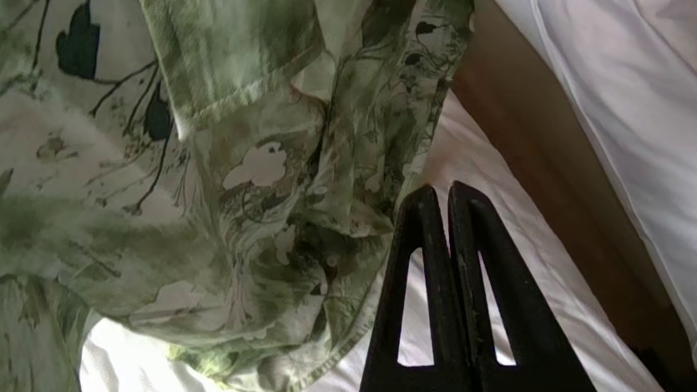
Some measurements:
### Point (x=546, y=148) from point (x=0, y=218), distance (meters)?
1.441 meters.

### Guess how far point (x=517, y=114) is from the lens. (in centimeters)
149.4 centimeters.

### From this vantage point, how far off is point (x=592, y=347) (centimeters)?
62.9 centimeters.

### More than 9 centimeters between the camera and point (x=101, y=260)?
Yes.

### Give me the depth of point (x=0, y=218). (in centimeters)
16.8 centimeters.

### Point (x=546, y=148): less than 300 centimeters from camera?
Yes.

